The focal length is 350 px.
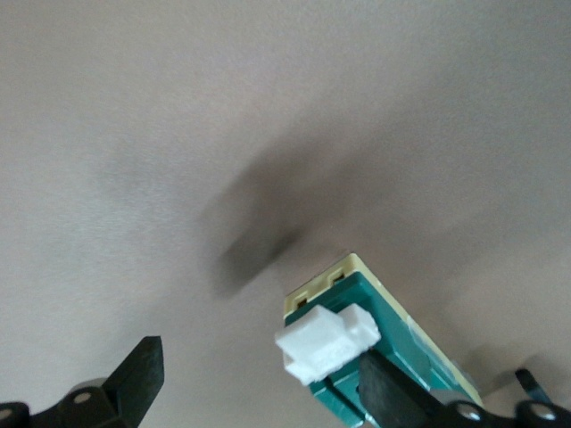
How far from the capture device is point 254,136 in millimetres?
146

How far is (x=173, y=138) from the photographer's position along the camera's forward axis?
14.8cm

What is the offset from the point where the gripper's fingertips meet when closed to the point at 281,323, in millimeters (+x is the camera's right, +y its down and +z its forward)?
(7, -2, 20)

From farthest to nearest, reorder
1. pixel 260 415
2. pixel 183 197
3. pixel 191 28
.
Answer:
1. pixel 260 415
2. pixel 183 197
3. pixel 191 28

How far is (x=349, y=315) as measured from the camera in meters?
0.130

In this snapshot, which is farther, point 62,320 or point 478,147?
point 62,320

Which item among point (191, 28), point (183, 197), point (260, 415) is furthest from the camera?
point (260, 415)

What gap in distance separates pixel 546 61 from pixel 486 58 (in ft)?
0.072

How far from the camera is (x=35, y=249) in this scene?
17.6 cm

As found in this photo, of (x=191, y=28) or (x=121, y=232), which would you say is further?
(x=121, y=232)

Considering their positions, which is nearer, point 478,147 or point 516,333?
point 478,147

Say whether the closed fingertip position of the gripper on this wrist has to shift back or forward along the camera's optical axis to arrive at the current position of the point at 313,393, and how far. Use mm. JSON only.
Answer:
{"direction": "back", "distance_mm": 27}

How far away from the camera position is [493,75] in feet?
0.430

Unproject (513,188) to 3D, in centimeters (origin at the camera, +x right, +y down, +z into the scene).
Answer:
(9.7, -1.2, 14.8)

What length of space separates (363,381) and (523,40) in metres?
0.141

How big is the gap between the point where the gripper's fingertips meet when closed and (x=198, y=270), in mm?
48

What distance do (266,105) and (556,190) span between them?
0.423 ft

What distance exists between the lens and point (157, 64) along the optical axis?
13.7 centimetres

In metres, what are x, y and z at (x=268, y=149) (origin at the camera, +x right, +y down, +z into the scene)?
(-0.008, -0.028, 0.148)

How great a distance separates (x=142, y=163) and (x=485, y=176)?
150 millimetres

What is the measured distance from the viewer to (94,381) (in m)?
0.202

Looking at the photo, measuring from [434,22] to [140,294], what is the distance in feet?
0.600

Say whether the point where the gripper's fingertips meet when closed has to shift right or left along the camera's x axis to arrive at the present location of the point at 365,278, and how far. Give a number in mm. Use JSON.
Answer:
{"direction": "right", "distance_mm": 45}

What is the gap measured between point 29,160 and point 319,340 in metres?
0.151

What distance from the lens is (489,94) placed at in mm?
134

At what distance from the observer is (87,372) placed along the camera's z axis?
0.210m

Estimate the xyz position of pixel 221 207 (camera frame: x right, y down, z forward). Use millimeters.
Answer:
(-30, -4, 160)
